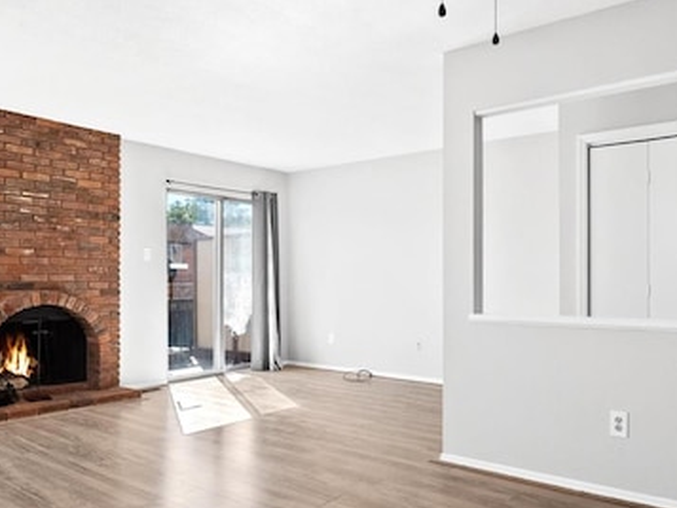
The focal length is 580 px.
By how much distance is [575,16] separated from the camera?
3.17 metres

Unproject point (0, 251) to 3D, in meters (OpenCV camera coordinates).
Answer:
(-2.87, -0.01, 5.12)

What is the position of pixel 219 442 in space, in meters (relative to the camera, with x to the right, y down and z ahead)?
(-0.84, 1.33, 4.03)

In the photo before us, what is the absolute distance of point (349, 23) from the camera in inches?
132

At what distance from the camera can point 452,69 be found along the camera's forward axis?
368 centimetres

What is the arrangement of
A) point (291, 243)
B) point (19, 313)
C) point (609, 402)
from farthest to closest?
point (291, 243) > point (19, 313) > point (609, 402)

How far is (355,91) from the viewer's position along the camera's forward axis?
458 cm

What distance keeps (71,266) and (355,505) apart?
3961mm

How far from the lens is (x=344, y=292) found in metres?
7.36

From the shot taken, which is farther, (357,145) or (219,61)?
(357,145)

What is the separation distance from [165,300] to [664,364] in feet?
16.6

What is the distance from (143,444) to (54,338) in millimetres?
2202

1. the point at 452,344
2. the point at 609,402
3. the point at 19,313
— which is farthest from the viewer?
the point at 19,313

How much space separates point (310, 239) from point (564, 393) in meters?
5.06

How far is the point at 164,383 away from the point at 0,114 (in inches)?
118

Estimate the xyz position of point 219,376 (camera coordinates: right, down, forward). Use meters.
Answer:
(-1.43, 1.48, 6.94)

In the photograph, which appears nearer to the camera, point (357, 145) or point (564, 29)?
point (564, 29)

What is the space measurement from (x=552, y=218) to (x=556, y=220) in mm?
48

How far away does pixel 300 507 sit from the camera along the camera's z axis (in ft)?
9.23

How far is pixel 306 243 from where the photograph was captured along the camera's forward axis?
7809 millimetres

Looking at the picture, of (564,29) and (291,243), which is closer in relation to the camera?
(564,29)

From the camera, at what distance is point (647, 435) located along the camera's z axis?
278cm

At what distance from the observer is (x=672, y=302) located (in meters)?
3.91
